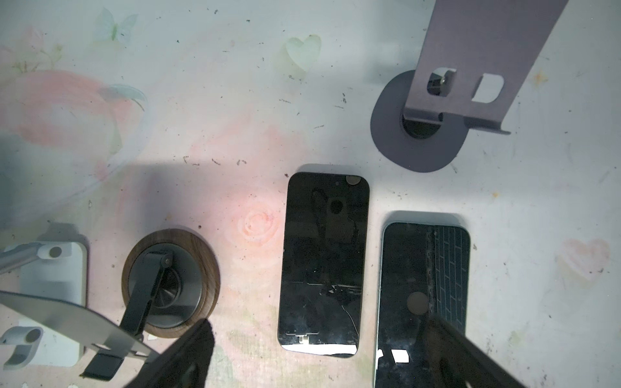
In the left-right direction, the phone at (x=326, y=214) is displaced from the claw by 1.0 cm to the right.
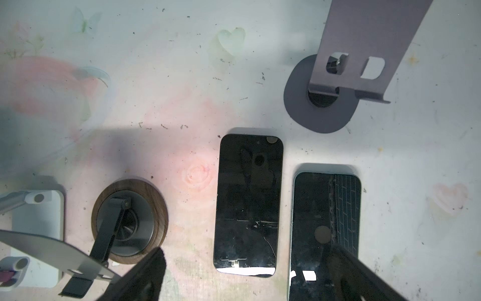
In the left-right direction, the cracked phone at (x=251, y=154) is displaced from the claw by 0.9 cm to the right.
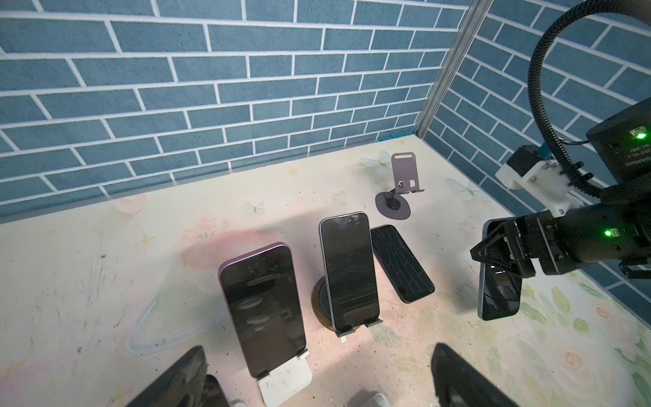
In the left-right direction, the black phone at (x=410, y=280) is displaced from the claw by 16.5 cm to the right.
